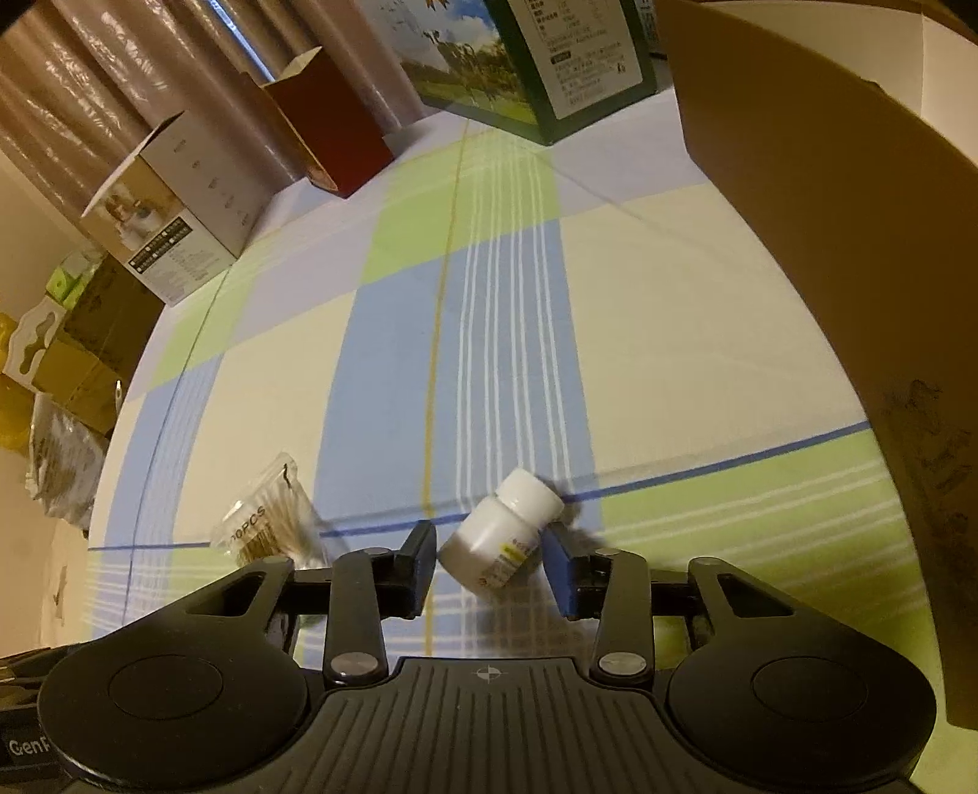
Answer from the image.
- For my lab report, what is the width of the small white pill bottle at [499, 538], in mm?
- about 28 mm
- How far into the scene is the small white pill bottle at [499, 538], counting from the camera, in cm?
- about 16 cm
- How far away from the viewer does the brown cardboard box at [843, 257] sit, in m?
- about 0.12 m
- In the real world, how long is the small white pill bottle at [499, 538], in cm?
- about 5 cm
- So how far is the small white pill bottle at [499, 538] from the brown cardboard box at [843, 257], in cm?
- about 17 cm
